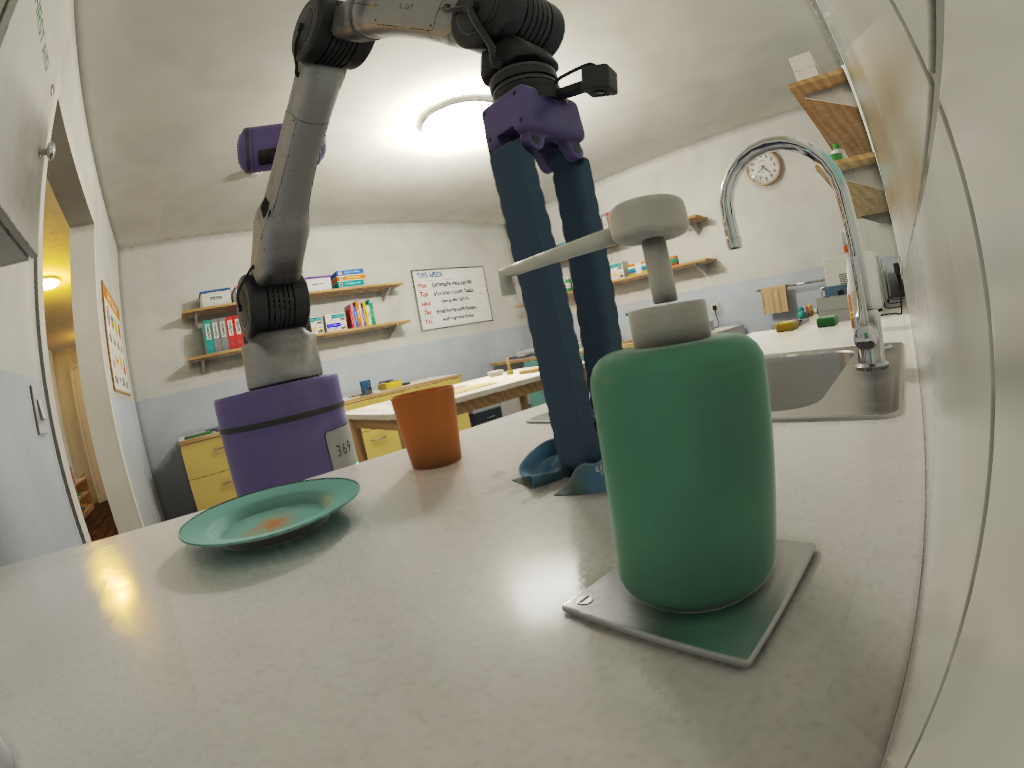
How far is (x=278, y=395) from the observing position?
80.2 cm

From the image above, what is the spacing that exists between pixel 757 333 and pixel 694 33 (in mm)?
1610

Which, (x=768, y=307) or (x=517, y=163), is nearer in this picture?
(x=517, y=163)

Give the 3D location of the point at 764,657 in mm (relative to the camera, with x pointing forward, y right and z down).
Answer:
(126, 88, 96)

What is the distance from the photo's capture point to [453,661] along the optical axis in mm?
166

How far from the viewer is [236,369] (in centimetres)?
332.2

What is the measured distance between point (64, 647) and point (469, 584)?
271 millimetres

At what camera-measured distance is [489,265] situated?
201.33 inches

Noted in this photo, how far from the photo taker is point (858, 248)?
492mm

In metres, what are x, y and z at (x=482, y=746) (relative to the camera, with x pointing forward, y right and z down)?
(0.116, -0.009, 0.115)

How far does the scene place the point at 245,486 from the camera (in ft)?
2.646

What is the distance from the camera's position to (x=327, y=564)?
28.2cm

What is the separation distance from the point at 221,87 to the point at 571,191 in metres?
2.087

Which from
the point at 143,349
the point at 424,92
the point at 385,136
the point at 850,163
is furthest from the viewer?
the point at 143,349

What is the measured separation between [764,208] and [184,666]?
12.857 feet

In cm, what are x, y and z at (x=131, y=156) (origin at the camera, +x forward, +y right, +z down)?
(165.7, -201.1, -120.2)

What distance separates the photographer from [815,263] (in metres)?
2.880

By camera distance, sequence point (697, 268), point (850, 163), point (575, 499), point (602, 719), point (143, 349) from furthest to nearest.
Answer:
point (697, 268)
point (143, 349)
point (850, 163)
point (575, 499)
point (602, 719)

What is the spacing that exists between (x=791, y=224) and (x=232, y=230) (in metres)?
4.474

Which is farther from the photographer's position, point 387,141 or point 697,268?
point 697,268

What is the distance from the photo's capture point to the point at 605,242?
186mm

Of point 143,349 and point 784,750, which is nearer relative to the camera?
point 784,750

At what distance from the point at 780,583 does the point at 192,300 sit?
4.039 m
